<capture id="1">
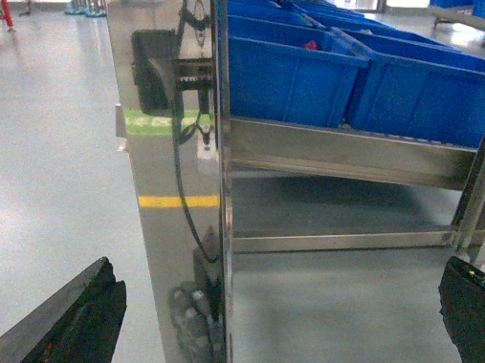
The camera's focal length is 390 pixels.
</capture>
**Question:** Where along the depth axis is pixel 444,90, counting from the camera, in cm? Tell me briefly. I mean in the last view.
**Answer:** Pixel 444,90 sits about 83.1 centimetres away.

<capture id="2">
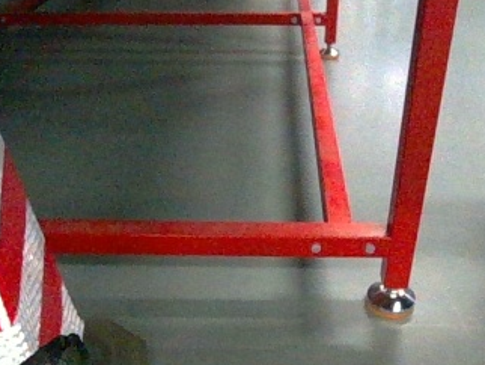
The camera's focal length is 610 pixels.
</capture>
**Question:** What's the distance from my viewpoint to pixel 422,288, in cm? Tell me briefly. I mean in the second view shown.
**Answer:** The depth is 100.1 centimetres.

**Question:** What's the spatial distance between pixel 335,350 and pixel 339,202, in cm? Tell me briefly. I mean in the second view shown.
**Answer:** My estimate is 23.9 centimetres.

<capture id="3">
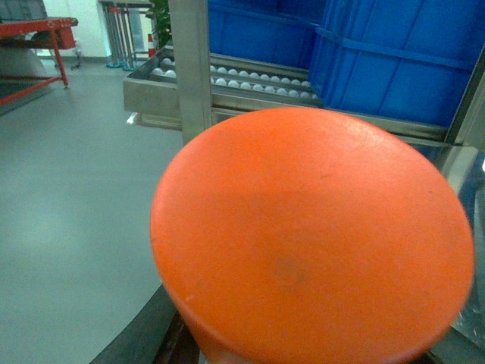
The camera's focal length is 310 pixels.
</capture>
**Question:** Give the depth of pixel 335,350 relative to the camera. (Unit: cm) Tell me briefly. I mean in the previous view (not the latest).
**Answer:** It's roughly 88.0 centimetres from the lens.

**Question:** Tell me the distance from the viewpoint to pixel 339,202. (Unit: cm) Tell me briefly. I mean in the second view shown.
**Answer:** The depth is 97.9 centimetres.

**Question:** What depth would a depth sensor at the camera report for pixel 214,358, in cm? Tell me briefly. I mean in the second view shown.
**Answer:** 86.9 centimetres or so.

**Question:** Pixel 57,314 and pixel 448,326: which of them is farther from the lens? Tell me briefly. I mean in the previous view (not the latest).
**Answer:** Pixel 448,326 is deeper.

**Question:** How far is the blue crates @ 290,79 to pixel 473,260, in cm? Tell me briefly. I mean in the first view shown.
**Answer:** Close to 58.6 centimetres.

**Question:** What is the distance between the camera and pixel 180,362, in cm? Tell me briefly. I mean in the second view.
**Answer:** Depth: 86.4 centimetres.

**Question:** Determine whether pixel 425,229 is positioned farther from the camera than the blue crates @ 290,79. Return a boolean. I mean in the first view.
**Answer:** True

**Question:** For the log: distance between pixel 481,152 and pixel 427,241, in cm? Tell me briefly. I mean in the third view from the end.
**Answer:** It comes to 24.2 centimetres.

